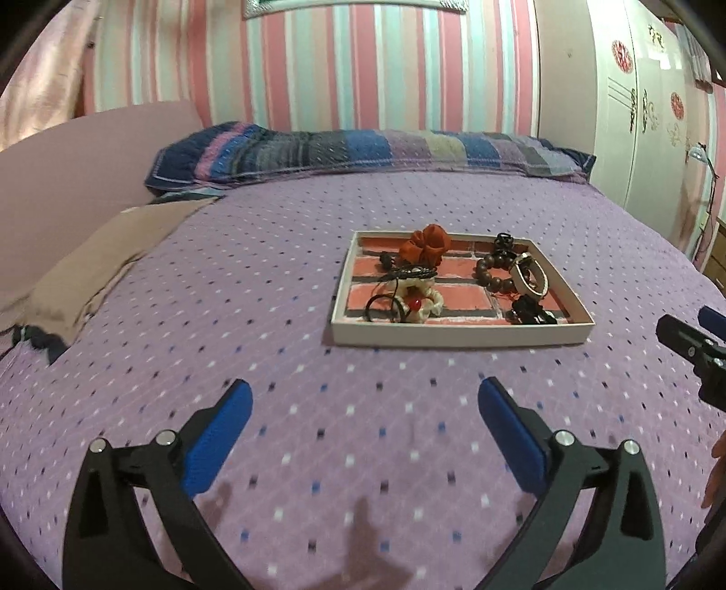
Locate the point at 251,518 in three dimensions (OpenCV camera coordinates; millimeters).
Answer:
(-87, 173, 155)

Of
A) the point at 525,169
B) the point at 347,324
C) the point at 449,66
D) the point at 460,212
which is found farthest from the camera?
the point at 449,66

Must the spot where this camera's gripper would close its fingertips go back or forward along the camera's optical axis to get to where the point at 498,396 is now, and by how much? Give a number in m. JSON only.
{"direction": "back", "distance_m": 0.038}

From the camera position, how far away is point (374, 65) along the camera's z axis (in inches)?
48.46

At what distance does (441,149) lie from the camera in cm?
101.2

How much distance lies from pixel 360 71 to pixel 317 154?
0.819 metres

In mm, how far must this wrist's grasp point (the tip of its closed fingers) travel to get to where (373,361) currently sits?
164

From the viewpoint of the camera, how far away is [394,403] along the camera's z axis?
24.7cm

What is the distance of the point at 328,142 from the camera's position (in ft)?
3.420

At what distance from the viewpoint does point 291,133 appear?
134.1 centimetres

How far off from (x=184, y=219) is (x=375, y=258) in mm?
655

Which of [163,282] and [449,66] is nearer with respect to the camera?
[163,282]

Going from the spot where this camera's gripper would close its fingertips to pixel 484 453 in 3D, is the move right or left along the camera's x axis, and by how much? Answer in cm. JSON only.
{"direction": "right", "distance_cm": 10.5}

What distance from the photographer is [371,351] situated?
11.87 inches

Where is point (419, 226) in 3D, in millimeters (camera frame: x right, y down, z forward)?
(120, -151, 571)

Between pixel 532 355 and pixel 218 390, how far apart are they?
1.157 feet

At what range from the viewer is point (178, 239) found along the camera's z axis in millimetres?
601

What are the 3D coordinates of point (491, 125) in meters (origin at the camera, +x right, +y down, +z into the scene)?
(0.841, -1.133, 1.439)

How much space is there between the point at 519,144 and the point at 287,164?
1126mm

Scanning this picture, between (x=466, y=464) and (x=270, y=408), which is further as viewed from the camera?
(x=270, y=408)

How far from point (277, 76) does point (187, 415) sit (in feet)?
5.923

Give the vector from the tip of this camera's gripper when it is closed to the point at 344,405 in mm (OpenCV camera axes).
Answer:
(-17, 66, 117)

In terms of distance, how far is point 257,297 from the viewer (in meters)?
0.393

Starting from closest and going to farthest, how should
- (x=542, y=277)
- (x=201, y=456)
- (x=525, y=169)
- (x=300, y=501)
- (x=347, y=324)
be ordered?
(x=201, y=456)
(x=300, y=501)
(x=347, y=324)
(x=542, y=277)
(x=525, y=169)

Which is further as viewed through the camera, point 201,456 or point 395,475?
point 395,475

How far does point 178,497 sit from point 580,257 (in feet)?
2.245

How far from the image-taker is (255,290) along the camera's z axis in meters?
0.408
